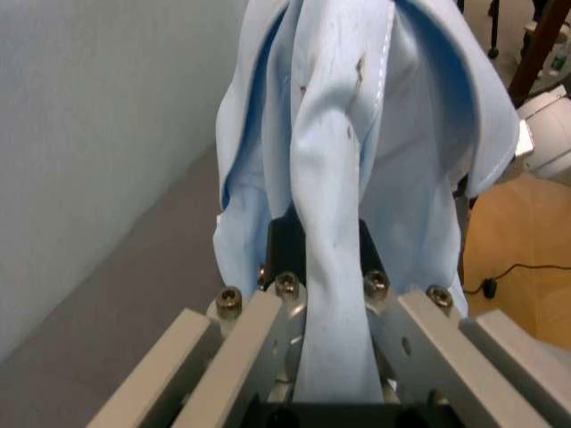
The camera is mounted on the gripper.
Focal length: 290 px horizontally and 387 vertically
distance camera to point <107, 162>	55.2 cm
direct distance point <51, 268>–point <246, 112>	54.7 cm
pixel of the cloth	<335, 293>
